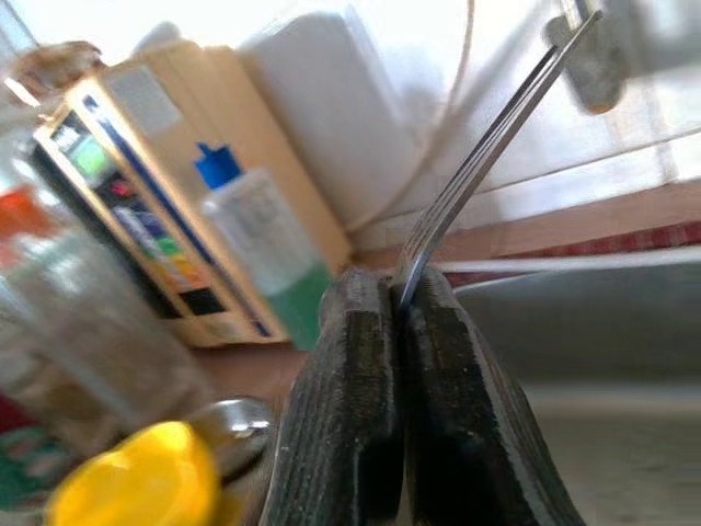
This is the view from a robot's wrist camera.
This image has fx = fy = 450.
Input: How far off is the point at (323, 278) from whoever took this picture?
Output: 36.8 cm
Input: Not the pixel distance, the real one: how far is the point at (608, 174) from the point at (323, 278)?
Output: 25.7 cm
Input: How far would I have to move to get from the point at (11, 204) to the point at (255, 251) in a straight line?
Output: 19.2 cm
Input: Taking 20 cm as the threshold, is the point at (255, 251) beyond it from the camera? Write 1 for yes and 0 for no.
Output: 1
Input: Please tell me the depth of the point at (608, 174) as seen from the camera.
Output: 37.1 cm
